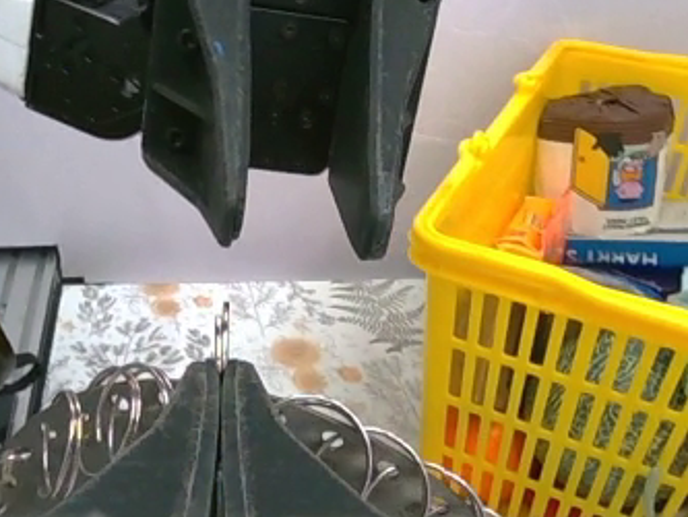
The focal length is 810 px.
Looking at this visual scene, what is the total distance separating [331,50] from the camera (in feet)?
0.83

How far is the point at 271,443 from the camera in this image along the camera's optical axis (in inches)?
3.97

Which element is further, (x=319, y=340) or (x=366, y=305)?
(x=366, y=305)

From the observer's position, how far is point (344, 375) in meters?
0.74

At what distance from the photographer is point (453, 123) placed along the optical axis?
859 mm

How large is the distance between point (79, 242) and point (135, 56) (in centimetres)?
57.1

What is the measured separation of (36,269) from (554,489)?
553 millimetres

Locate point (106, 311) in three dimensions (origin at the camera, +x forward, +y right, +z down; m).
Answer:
(0.781, -0.235, 0.052)

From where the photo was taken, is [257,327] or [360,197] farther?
[257,327]

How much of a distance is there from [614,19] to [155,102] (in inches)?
27.70

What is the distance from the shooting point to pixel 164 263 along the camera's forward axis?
888 millimetres

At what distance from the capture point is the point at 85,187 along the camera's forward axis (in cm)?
82.1

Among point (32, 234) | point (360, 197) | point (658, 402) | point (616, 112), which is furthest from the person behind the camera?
point (32, 234)

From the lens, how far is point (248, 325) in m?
0.79

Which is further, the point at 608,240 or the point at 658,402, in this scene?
the point at 608,240

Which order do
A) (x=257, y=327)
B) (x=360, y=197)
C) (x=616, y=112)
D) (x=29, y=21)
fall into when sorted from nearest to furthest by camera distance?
(x=360, y=197) → (x=29, y=21) → (x=616, y=112) → (x=257, y=327)

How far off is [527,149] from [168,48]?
54.7cm

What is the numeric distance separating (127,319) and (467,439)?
1.196 feet

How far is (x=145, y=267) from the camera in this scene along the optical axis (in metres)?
0.89

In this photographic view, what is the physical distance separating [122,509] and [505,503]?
1.788 feet

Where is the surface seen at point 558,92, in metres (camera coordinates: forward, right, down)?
(0.811, 0.202, -0.158)

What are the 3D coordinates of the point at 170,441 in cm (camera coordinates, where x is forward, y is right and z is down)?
(9.9, -2.2, 2.3)

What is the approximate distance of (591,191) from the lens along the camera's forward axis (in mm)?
746
